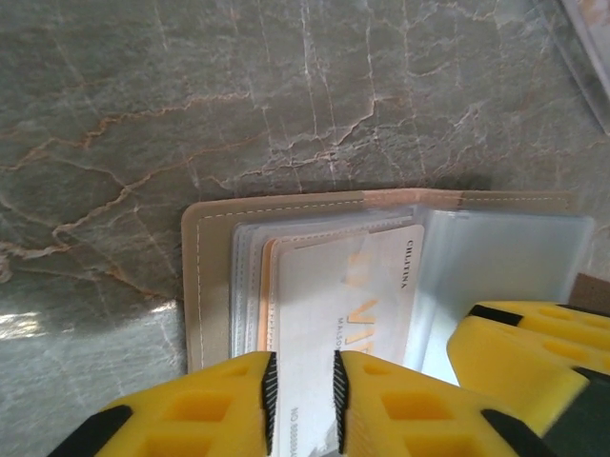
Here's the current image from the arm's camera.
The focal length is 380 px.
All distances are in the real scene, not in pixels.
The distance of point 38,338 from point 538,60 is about 194 mm.
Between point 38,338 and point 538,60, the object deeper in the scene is point 538,60.
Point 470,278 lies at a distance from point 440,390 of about 78 mm.
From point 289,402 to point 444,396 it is 68 mm.
